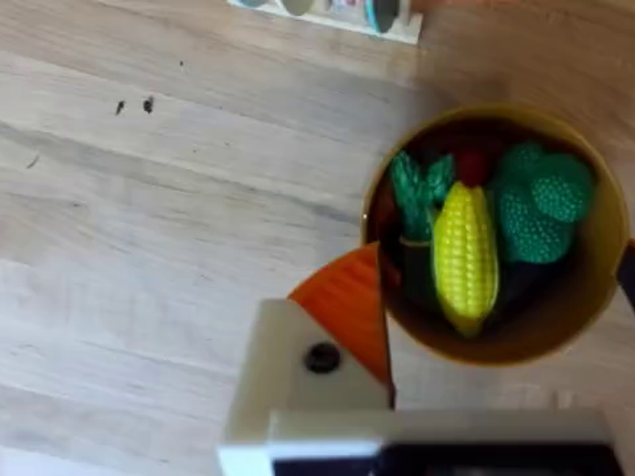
Query: how wide would u say the vegetable is
Result: Maybe 3 centimetres.
Query: The bucket at pixel (603, 265) is how far from the vegetable at pixel (465, 255)?
Result: Just about 8 centimetres.
Query: Compute the depth of the vegetable in camera coordinates.
Result: Roughly 24 centimetres from the viewpoint.
Query: Tell me the distance from the viewpoint to the bucket.
Result: Looks like 26 centimetres.
